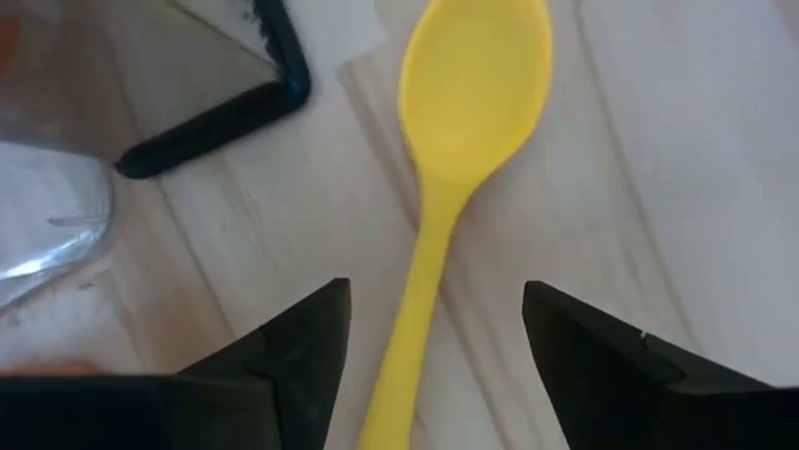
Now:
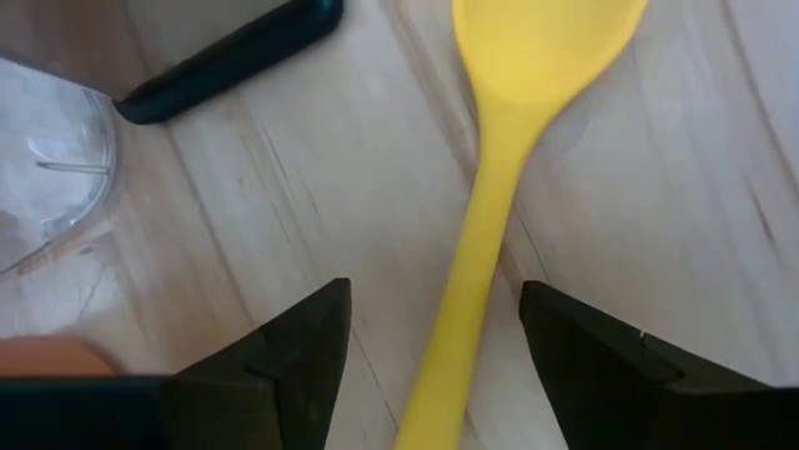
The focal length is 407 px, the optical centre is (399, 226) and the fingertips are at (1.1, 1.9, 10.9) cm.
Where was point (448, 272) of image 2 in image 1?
[399, 304]
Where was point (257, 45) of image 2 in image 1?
[239, 118]
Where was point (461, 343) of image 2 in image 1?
[410, 362]
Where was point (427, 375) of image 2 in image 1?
[383, 388]
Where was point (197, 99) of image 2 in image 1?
[185, 158]
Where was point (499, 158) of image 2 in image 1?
[437, 215]
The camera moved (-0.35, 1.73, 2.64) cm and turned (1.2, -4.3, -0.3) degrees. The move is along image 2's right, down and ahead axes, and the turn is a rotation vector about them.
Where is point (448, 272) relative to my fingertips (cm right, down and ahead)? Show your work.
Same point in image 1: (399, 304)
Lens distortion: small
Corrected for the turn = (399, 304) rotated by (-1.2, 4.3, 0.3) degrees = (429, 313)
Shift in y = 313 - 272 = 41 px
Pixels from centre = 313 - 226 = 87 px
Depth = (focal length × move down - pixels from centre × move ahead) / shift = (407 × 1.73 - 87 × 2.64) / 41 = (704.11 - 229.68) / 41 = 474.43 / 41 = 11.6 cm
Right of the camera = (x - centre x) × depth / focal length = (448 - 399) × 11.6 / 407 = 1.4 cm
Down from the camera = (y - centre y) × depth / focal length = (272 - 226) × 11.6 / 407 = 1.3 cm
Offset = (right, down, depth) - fingertips = (1.4, 1.3, 11.6) - (1.1, 1.9, 10.9) = (0.3, -0.6, 0.7) cm
Between the fingers? maybe
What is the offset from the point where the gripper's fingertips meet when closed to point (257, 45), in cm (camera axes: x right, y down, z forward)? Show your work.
Same point in image 1: (239, 118)
Lens distortion: small
Corrected for the turn = (239, 118) rotated by (-1.2, 4.3, 0.3) degrees = (275, 129)
Shift in y = 129 - 45 = 84 px
Pixels from centre = 129 - 226 = -97 px
Depth = (focal length × move down - pixels from centre × move ahead) / shift = (407 × 1.73 - (-97) × 2.64) / 84 = (704.11 - (-256.08)) / 84 = 960.19 / 84 = 11.4 cm
Right of the camera = (x - centre x) × depth / focal length = (257 - 399) × 11.4 / 407 = -4.0 cm
Down from the camera = (y - centre y) × depth / focal length = (45 - 226) × 11.4 / 407 = -5.1 cm
Offset = (right, down, depth) - fingertips = (-4.0, -5.1, 11.4) - (1.1, 1.9, 10.9) = (-5.1, -7.0, 0.5) cm
Between the fingers? no
